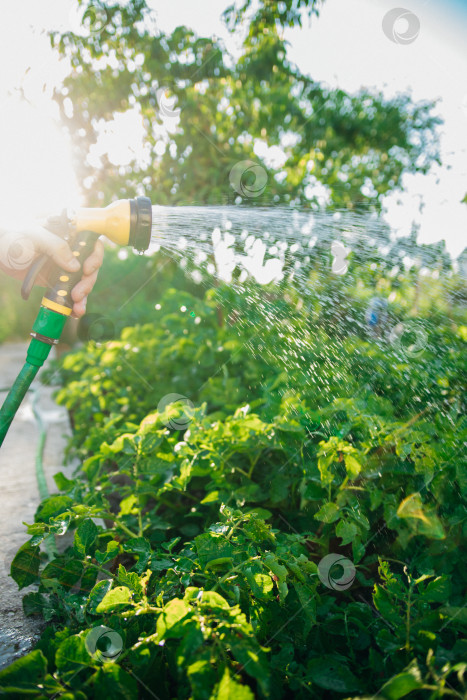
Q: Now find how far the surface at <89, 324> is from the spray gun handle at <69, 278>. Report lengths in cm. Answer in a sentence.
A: The distance from the spray gun handle at <69, 278> to the surface at <89, 324> is 14.6 centimetres.
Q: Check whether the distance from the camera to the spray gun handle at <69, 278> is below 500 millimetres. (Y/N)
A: N.
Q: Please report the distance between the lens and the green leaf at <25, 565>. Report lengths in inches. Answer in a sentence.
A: Along the camera's viewing axis, the green leaf at <25, 565> is 24.2 inches out.
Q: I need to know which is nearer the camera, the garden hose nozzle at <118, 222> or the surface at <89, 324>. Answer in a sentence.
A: Of the garden hose nozzle at <118, 222> and the surface at <89, 324>, the one in front from the camera's view is the garden hose nozzle at <118, 222>.
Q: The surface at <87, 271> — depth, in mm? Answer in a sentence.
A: In camera coordinates, the surface at <87, 271> has a depth of 688 millimetres.
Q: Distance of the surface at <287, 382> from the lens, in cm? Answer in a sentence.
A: The distance from the camera to the surface at <287, 382> is 82.3 centimetres.
